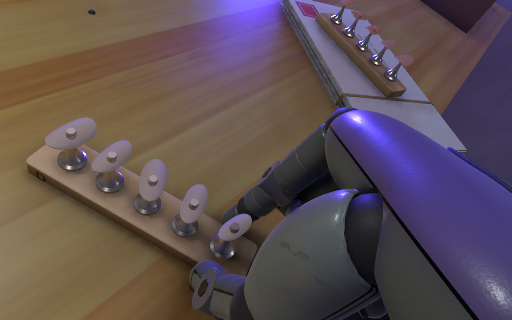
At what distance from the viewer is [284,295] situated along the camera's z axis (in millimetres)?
88

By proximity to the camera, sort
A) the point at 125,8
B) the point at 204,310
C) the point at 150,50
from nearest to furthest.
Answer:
the point at 204,310 → the point at 150,50 → the point at 125,8

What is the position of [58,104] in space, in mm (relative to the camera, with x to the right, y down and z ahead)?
(-115, -32, 203)

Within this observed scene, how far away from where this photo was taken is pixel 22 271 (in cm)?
14.5

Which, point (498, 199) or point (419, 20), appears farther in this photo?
point (419, 20)

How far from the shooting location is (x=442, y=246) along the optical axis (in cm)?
6.1

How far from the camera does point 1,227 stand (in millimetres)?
153

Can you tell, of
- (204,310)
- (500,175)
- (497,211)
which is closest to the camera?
(497,211)

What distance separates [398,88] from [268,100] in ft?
0.42

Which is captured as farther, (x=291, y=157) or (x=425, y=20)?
(x=425, y=20)

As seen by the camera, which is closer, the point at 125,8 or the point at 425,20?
the point at 125,8

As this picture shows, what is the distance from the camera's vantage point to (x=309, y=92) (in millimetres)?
305

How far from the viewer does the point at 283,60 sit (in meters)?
0.32

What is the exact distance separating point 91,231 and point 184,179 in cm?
5.7

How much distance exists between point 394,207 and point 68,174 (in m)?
0.15

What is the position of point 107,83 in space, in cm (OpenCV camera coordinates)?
(-9.7, -5.0, 22.7)

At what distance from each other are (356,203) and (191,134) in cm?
15.8

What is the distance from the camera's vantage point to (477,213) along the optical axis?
63 mm

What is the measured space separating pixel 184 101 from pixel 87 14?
4.17 inches

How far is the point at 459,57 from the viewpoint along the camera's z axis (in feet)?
1.64

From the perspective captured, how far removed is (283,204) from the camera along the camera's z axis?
6.20 inches

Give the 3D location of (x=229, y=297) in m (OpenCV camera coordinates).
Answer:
(-0.009, 0.046, 0.117)
